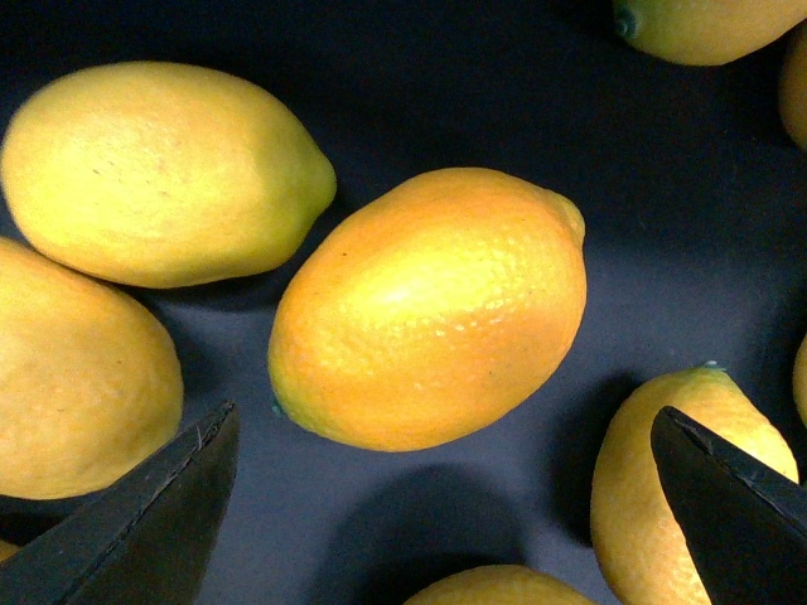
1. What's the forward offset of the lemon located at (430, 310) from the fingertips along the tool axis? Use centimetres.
1.5cm.
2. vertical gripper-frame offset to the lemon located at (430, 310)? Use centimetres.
Up: 1.7cm.
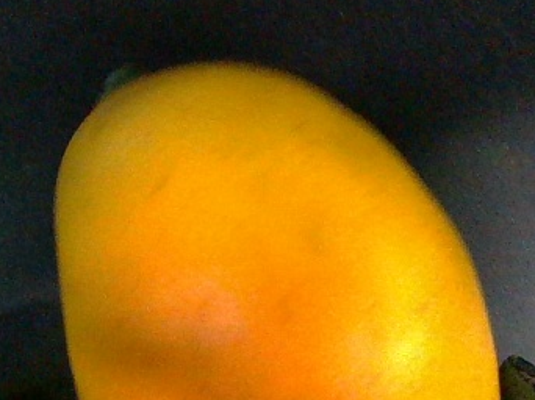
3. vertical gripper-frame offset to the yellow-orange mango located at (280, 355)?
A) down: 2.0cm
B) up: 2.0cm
B
